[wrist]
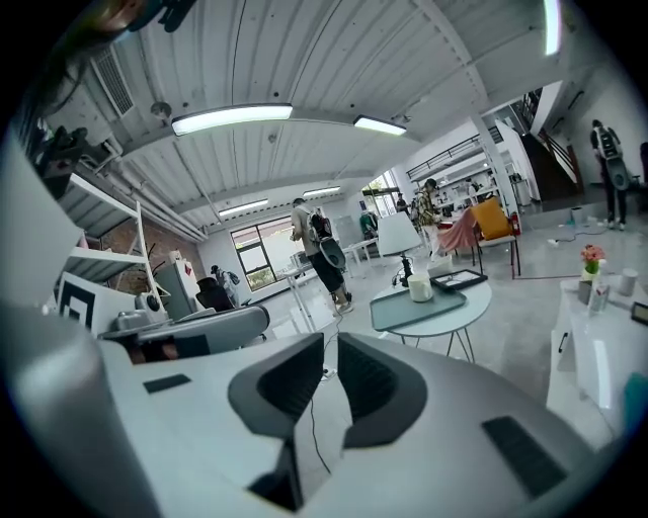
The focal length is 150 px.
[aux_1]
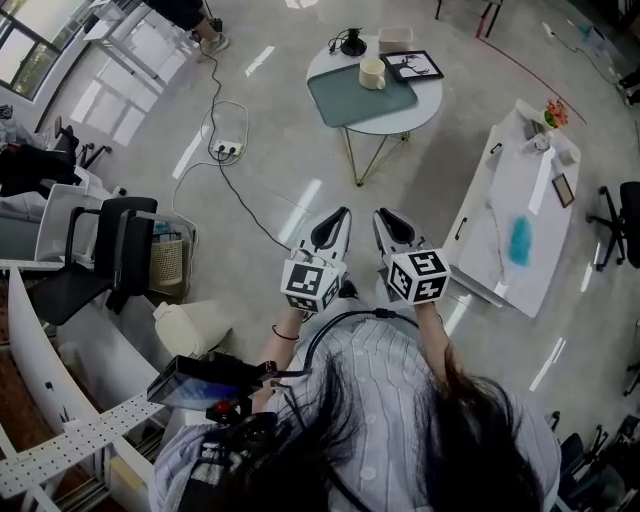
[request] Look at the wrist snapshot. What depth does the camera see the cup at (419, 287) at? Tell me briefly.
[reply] The camera is 0.50 m from the cup at (419, 287).
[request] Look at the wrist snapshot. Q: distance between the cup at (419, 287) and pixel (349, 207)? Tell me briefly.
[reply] They're about 4.86 m apart.
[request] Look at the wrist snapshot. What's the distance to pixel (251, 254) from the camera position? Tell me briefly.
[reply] Maybe 4.39 m.
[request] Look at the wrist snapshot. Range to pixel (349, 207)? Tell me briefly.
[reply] Depth: 4.99 m.
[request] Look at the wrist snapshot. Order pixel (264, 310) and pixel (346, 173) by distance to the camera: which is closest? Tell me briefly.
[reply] Closer: pixel (264, 310)
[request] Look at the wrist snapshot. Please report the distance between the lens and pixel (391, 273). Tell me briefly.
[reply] Its depth is about 3.11 m.
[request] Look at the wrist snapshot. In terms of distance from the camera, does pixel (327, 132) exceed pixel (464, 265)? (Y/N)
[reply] Y
